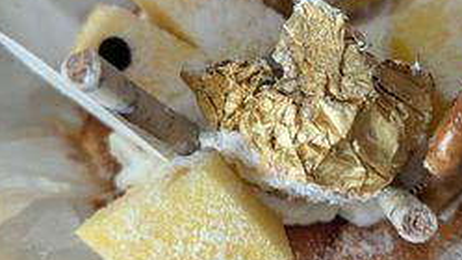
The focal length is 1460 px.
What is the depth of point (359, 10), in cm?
30.9
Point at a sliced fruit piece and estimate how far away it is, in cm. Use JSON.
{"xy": [190, 227], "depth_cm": 26.9}
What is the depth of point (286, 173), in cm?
26.5
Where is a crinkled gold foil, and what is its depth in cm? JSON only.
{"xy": [321, 106], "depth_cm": 26.0}
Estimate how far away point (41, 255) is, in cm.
28.4
